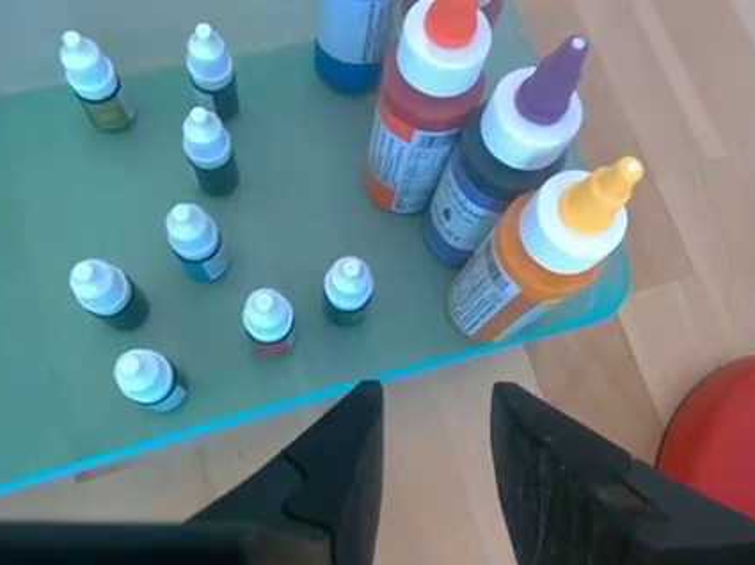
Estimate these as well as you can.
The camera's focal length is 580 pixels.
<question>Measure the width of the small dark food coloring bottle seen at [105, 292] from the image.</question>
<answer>Close to 0.018 m.</answer>
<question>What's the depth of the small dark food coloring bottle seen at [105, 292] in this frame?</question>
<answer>Its depth is about 0.196 m.</answer>
